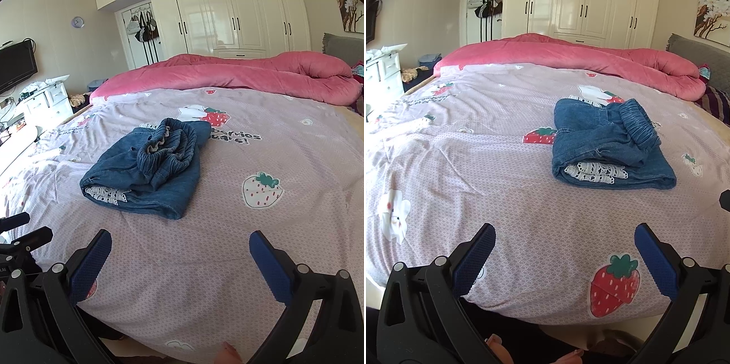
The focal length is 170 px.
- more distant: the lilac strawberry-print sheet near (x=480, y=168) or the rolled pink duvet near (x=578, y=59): rolled pink duvet
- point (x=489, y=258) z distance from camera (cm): 15.4
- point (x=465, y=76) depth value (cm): 55.2
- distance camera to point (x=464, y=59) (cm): 62.6
